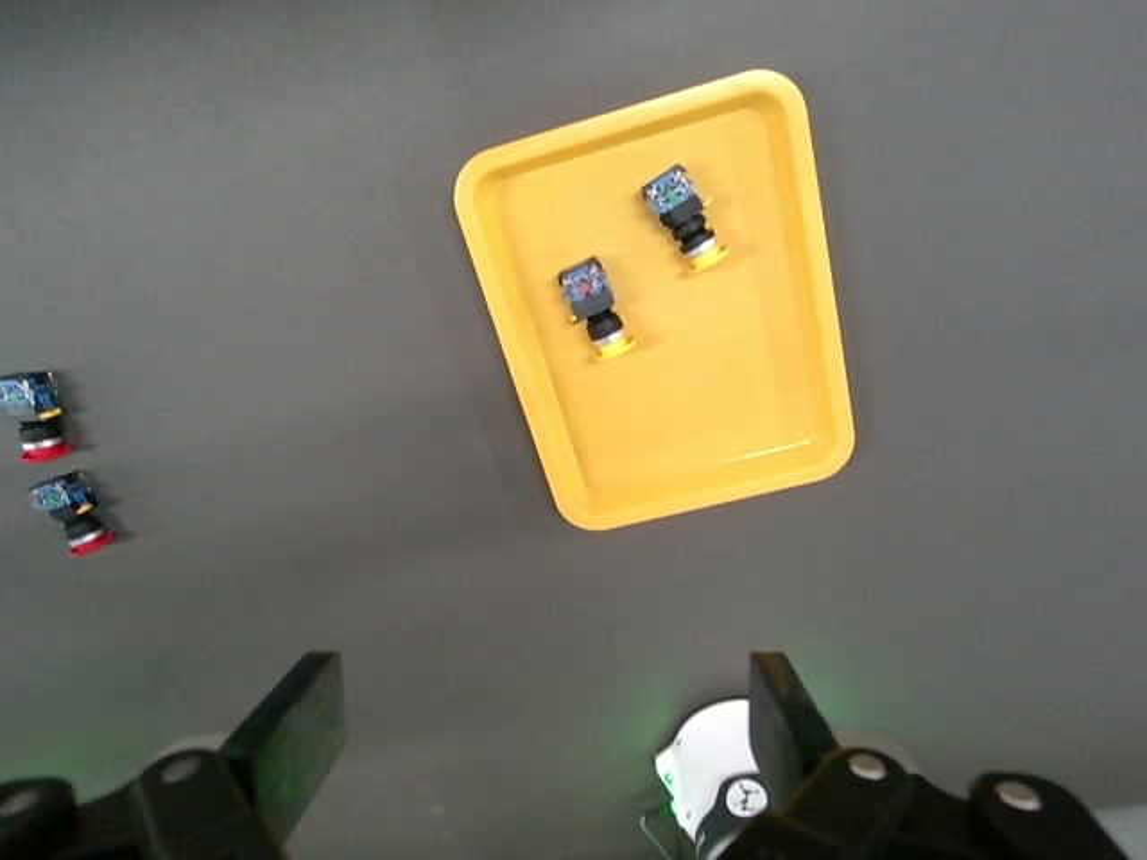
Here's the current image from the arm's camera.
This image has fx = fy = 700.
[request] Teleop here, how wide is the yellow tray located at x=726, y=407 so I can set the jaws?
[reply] About 10.4 in, judging by the image.
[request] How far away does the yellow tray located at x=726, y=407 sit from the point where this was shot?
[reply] It's roughly 23.9 in from the lens.
